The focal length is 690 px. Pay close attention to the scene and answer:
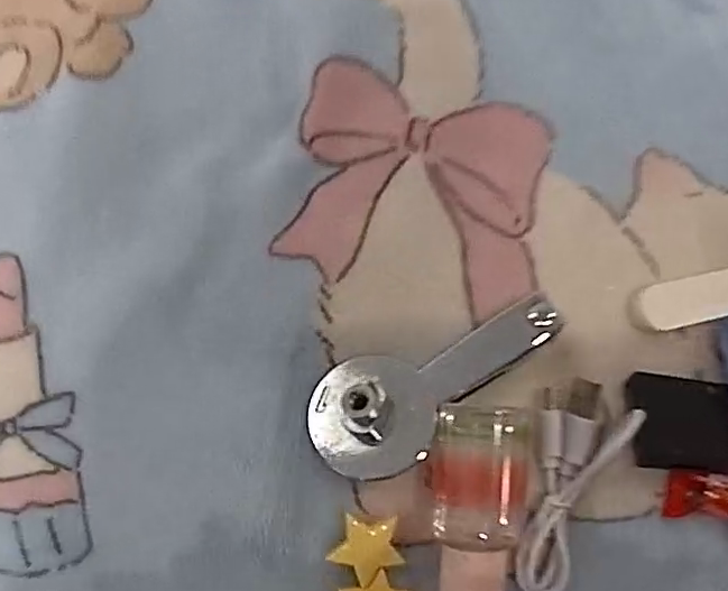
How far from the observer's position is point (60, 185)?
20.5 centimetres

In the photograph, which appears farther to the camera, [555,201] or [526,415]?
[555,201]

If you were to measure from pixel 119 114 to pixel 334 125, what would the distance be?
2.82 inches

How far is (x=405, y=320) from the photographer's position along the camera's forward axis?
0.706 ft

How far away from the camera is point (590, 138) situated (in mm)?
239

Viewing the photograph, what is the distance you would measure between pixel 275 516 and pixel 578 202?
14.7 cm

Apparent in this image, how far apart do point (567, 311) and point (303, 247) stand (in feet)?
0.293

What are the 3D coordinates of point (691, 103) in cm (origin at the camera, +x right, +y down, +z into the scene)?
(13.1, -8.2, 25.0)

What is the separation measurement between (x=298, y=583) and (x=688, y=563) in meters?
0.137

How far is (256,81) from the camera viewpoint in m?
0.224

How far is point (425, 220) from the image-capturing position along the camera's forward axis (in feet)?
0.731

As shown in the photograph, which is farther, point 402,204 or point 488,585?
point 402,204

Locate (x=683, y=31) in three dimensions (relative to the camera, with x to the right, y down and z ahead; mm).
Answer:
(134, -117, 258)

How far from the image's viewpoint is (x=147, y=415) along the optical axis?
195mm

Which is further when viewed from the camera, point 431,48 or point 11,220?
point 431,48

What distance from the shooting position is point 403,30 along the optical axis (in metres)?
0.236

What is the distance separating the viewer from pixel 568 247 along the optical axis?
22.9cm
